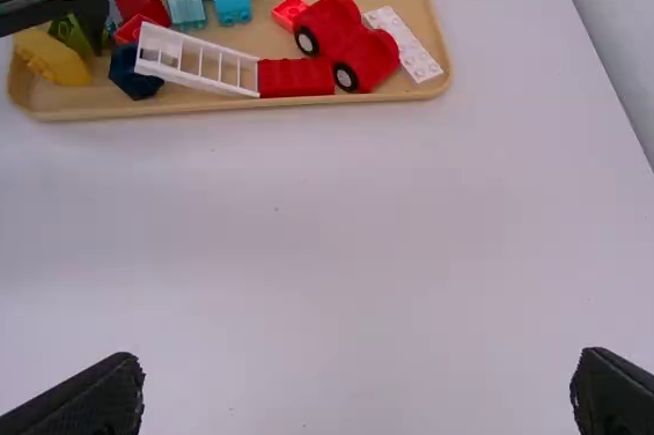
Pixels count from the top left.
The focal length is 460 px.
**If the white ladder at 200,61 were moved to the other side of the yellow block at 53,57, which way would it travel in the picture, left or right?**
Left

**From the wrist camera's view, on which side of the gripper, left or right, could another object sit while sharing the white ladder at 200,61's side?**
Left

**If the photo were rotated 180 degrees, which side would the wooden tray at 432,43 end up on, left or right?**
Left

